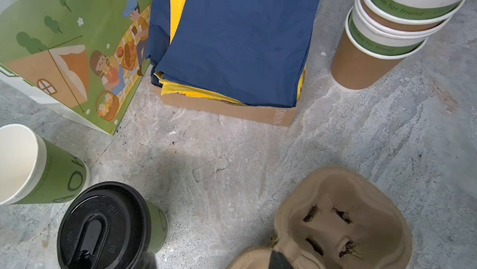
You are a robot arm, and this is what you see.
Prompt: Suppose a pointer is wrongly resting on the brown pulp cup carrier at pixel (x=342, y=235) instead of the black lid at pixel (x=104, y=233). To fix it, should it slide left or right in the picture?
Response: left

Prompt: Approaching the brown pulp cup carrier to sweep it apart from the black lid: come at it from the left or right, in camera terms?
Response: left

